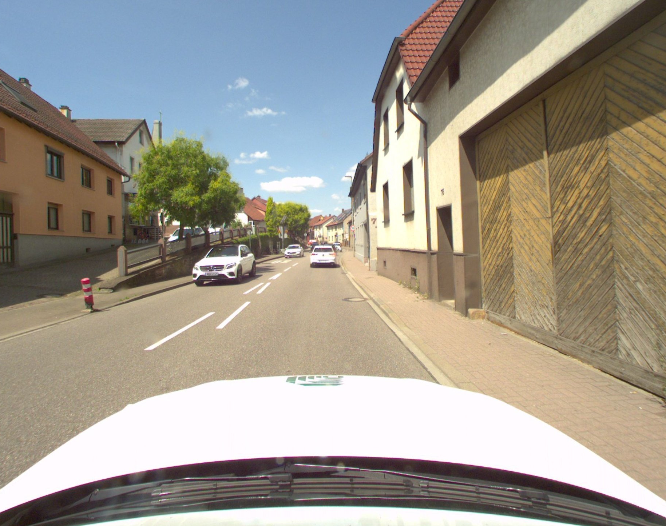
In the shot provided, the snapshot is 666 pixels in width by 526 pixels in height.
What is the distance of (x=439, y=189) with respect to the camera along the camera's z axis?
315 inches

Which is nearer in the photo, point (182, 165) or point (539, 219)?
point (539, 219)

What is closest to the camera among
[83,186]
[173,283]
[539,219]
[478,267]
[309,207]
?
[539,219]

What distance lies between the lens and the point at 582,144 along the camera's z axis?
13.9 ft

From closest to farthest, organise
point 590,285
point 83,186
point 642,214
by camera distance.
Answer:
1. point 642,214
2. point 590,285
3. point 83,186

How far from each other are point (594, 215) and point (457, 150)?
3224 mm

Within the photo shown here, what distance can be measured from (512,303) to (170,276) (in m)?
14.6

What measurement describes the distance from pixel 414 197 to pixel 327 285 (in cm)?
493

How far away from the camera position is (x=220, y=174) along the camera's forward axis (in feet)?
65.3

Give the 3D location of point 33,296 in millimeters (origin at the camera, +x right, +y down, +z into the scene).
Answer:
(-9049, 1005, 10138)

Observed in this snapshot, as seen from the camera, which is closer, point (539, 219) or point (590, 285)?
point (590, 285)

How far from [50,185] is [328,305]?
16002 mm

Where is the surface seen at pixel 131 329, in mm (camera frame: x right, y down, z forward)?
(-3834, 1247, 6525)

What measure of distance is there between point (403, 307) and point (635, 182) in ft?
16.4

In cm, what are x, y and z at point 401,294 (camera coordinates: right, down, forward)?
(184, 82, 989)

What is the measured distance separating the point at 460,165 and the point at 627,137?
10.7ft

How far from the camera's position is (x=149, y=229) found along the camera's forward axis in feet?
102

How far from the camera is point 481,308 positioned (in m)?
6.92

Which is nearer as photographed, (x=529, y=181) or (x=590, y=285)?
(x=590, y=285)

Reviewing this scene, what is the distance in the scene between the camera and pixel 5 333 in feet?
21.4

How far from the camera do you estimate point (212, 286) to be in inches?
538

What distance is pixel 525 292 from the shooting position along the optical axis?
5599mm

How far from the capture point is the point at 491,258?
6477mm
